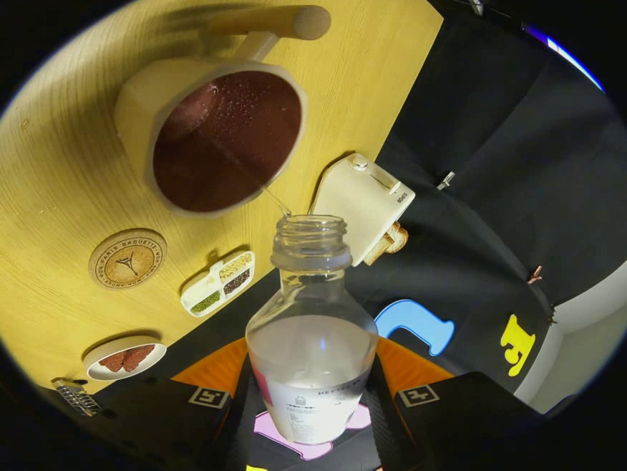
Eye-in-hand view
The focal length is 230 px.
Which is nearer to us in this shot, the coaster located at (127, 259) or the bottle located at (311, 328)?
Options: the coaster | the bottle
Answer: the bottle
What is the distance between point (313, 352) and the coaster located at (127, 259), measured point to point?
Options: 0.334 m | 0.133 m | 0.530 m | 0.210 m
Answer: 0.210 m
Can you tell how far point (502, 163) is from the camera?
Options: 2.276 m | 1.233 m | 0.668 m
Answer: 0.668 m
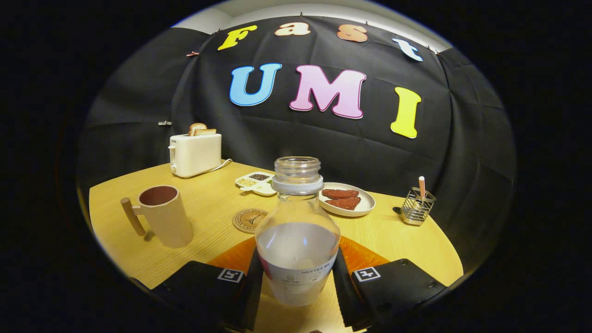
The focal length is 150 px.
Which is nearer to us in this shot, the cream toaster located at (195, 154) or the round cork coaster located at (249, 220)?
Options: the cream toaster | the round cork coaster
Answer: the round cork coaster
What is the distance between the cream toaster located at (195, 154) and the small divided snack dish located at (257, 181), measured point to point?
Options: 0.522 m | 1.037 m | 0.262 m
Answer: 0.262 m
Can you tell how far the small divided snack dish located at (257, 181) is from the camera?
Options: 0.457 m | 0.668 m
Answer: 0.457 m
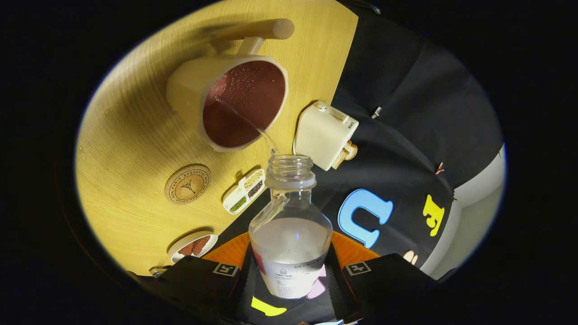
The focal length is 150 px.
Which is nearer to us in this shot, the small divided white dish located at (244, 191) or point (282, 94)?
Options: point (282, 94) | the small divided white dish located at (244, 191)
Answer: point (282, 94)
What is the distance between the cream toaster located at (322, 133) and the small divided white dish located at (244, 191), measured point to point?
Options: 0.437 m | 0.687 m | 1.079 m | 0.278 m
Answer: 0.278 m
Can you tell how far the cream toaster located at (322, 133) is from the camera?
Options: 0.396 m | 1.119 m | 0.235 m | 0.665 m
Answer: 0.396 m
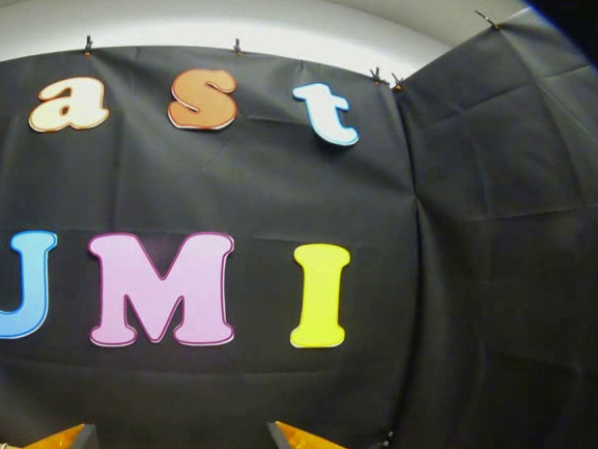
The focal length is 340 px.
Which is nearer to us in this shot, point (178, 397) or point (330, 124)?
Options: point (330, 124) | point (178, 397)
Answer: point (178, 397)
What is the distance between point (290, 267) and point (330, 124), measured point to point?
Options: 0.517 m | 0.747 m
Answer: 0.517 m
Can you tell how far point (56, 193) is from the camera?
Options: 1.056 m | 0.674 m | 0.430 m
Answer: 0.674 m
